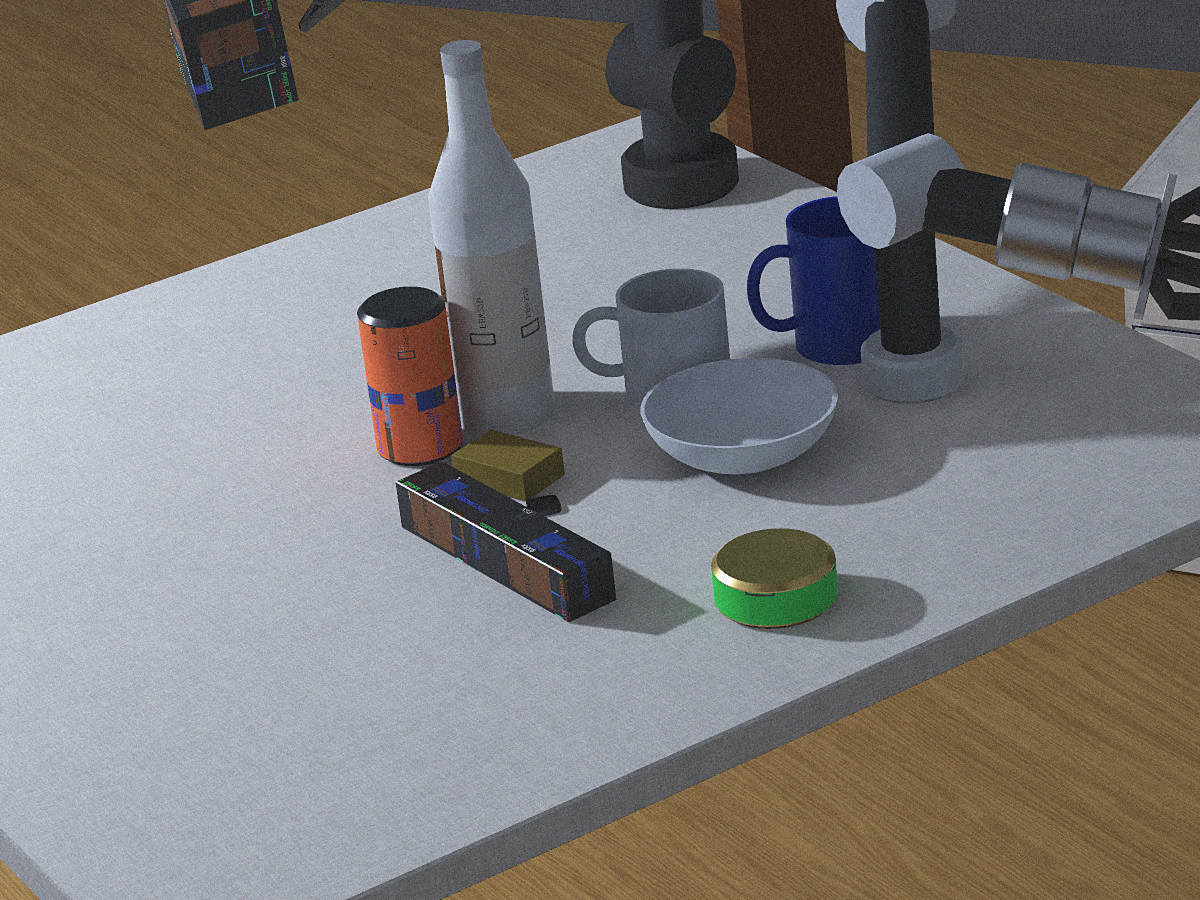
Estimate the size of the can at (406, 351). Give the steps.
True size: about 13.4 cm
Edges: (397, 287), (423, 464)
Size in pixels = sqrt((423 - 397)^2 + (464 - 287)^2) = 179 px
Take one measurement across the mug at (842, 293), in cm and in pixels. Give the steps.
True size: about 9.8 cm
Edges: (777, 245), (879, 320)
Size in pixels = sqrt((879 - 777)^2 + (320 - 245)^2) = 127 px
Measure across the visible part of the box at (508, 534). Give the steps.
True size: about 5.5 cm
Edges: (486, 574), (525, 506)
Size in pixels = sqrt((525 - 486)^2 + (574 - 506)^2) = 78 px
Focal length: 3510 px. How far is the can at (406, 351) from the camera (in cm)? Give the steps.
Depth = focal length * true size / size in pixels = 3510 * 13.4 / 179 = 262.8 cm
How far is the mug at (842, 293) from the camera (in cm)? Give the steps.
Depth = focal length * true size / size in pixels = 3510 * 9.8 / 127 = 270.9 cm
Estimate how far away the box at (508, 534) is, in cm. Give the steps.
Depth = focal length * true size / size in pixels = 3510 * 5.5 / 78 = 247.5 cm
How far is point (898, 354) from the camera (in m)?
2.65
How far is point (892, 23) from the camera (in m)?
2.46
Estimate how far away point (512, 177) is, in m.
2.60
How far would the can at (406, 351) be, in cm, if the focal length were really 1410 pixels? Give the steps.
Depth = focal length * true size / size in pixels = 1410 * 13.4 / 179 = 105.6 cm
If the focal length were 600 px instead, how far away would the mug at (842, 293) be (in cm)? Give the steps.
Depth = focal length * true size / size in pixels = 600 * 9.8 / 127 = 46.3 cm
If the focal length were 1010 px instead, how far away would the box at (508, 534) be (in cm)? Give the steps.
Depth = focal length * true size / size in pixels = 1010 * 5.5 / 78 = 71.2 cm
